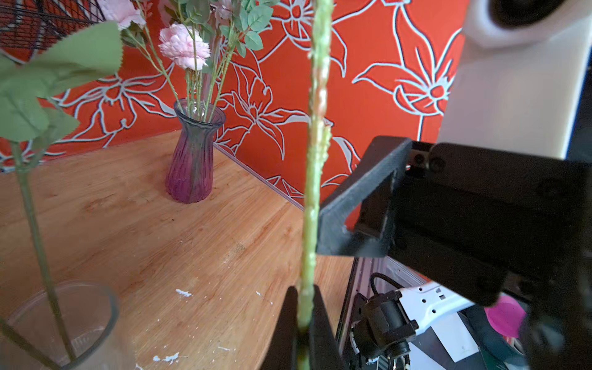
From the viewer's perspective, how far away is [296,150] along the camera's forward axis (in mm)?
702

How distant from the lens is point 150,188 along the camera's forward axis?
511 millimetres

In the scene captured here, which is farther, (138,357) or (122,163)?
(122,163)

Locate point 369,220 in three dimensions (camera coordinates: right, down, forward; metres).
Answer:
(0.040, 0.023, 0.121)

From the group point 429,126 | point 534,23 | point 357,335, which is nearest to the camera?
point 534,23

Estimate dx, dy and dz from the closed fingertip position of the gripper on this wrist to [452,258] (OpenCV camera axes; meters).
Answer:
(0.077, -0.013, 0.010)

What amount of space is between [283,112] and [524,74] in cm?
62.2

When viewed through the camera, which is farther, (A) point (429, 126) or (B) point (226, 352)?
(A) point (429, 126)

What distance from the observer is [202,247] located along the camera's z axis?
457 millimetres

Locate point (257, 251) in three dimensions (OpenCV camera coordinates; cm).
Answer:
(-10.5, 16.8, 50.7)

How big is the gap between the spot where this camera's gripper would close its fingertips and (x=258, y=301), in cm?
38.7

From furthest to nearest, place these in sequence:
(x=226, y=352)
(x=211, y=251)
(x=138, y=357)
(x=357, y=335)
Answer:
(x=211, y=251) > (x=357, y=335) > (x=226, y=352) > (x=138, y=357)

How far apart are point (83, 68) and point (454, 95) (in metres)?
0.237

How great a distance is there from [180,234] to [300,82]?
48.9cm

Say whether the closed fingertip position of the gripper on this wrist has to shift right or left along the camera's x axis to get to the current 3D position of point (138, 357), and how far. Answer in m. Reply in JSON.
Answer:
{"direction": "left", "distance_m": 0.235}

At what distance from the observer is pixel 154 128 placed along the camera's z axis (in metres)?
0.658

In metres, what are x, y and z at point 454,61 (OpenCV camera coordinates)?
(0.339, -0.242, 0.459)

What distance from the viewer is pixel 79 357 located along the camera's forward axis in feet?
0.494

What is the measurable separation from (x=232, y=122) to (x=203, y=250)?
46.5 centimetres

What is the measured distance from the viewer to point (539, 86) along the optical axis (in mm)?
85

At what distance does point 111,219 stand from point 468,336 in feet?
3.039

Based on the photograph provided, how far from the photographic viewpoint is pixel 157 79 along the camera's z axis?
59.2 centimetres

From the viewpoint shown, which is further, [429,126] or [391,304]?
[429,126]

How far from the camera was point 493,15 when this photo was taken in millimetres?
81

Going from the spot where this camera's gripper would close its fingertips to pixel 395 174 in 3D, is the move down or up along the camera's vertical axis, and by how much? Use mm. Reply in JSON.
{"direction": "up", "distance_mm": 53}

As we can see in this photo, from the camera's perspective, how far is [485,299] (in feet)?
0.312

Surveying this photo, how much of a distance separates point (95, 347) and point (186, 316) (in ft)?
0.746
